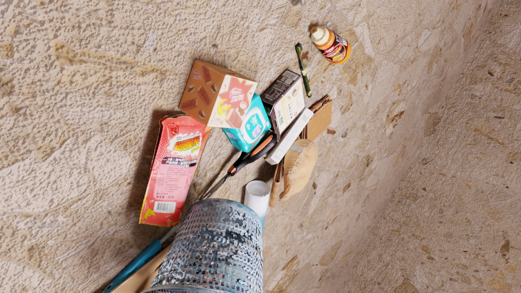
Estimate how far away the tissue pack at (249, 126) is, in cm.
78.6
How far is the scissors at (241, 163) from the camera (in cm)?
84.8
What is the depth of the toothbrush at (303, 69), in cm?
91.9
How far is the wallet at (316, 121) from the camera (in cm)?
106.9
